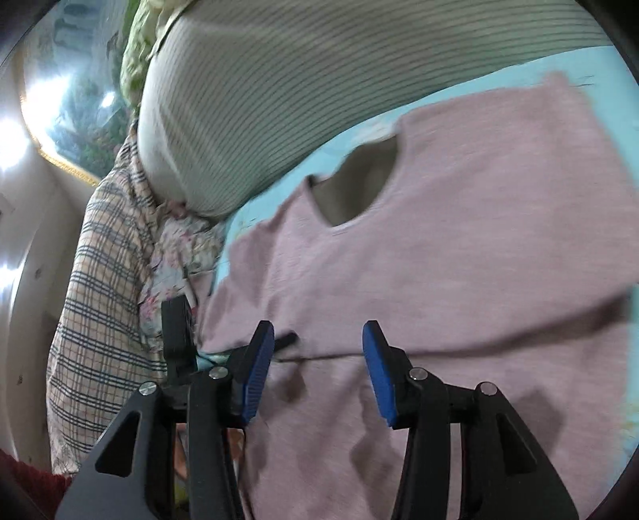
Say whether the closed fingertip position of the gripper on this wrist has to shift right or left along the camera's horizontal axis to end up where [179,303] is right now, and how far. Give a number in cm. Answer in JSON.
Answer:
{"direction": "left", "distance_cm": 14.8}

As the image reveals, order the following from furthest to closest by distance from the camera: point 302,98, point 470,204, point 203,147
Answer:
point 203,147, point 302,98, point 470,204

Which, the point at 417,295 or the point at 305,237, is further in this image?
the point at 305,237

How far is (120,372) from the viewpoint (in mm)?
434

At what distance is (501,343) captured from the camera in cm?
12.2

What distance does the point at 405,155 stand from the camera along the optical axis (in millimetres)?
219

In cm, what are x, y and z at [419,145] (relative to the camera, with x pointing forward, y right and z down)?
(20.8, 10.2, -11.8)

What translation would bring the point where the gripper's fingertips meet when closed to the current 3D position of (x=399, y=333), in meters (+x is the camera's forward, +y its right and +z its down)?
(0.058, 0.066, 0.021)

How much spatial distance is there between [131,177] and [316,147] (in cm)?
59.7

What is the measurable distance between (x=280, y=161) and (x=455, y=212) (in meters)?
0.316

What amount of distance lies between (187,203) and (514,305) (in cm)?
70.6

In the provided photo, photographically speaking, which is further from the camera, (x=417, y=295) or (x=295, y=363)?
(x=295, y=363)

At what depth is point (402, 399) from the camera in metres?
0.069

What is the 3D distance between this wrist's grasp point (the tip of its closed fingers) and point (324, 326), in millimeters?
123

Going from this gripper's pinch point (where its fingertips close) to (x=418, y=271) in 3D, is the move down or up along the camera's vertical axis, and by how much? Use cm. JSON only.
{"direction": "up", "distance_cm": 3.0}

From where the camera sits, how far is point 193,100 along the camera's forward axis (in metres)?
0.288

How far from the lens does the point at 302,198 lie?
329mm

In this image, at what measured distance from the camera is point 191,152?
1.309ft

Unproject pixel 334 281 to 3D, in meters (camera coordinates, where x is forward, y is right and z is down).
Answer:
(0.258, 0.018, 0.018)

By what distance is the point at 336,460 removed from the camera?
0.169m

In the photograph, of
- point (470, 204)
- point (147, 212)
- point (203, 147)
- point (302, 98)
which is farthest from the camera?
point (147, 212)

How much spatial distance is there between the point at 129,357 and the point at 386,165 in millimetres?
719

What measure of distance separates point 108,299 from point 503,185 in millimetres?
778

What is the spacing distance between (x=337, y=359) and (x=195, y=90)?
41.5 cm

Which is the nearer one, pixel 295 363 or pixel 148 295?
pixel 295 363

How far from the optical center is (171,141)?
37.1 centimetres

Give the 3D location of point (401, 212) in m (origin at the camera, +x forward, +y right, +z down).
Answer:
(0.212, 0.077, -0.047)
